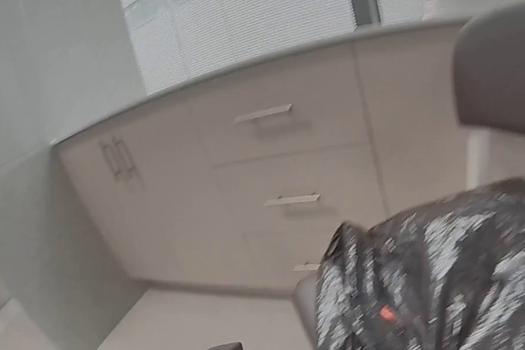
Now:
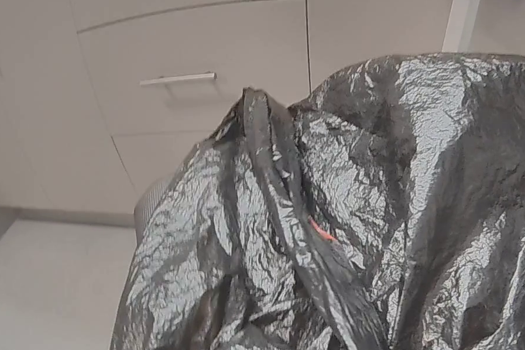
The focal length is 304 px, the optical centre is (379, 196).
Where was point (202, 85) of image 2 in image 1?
[309, 204]
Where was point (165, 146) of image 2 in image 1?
[283, 242]
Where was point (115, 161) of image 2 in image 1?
[244, 252]
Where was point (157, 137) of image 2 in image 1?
[277, 236]
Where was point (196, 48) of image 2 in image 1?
[302, 179]
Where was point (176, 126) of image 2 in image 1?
[291, 229]
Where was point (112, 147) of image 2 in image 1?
[242, 243]
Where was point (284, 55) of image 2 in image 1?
[363, 181]
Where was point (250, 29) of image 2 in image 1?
[337, 166]
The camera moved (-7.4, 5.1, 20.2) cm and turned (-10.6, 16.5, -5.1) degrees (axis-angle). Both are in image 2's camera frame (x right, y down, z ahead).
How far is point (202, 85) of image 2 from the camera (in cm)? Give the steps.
Same point in image 1: (309, 204)
Lens distortion: too large to triangulate
Estimated depth ≈ 46.6 cm
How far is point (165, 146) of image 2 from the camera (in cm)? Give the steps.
Same point in image 1: (283, 242)
Lens distortion: too large to triangulate
Estimated depth ≈ 53.5 cm
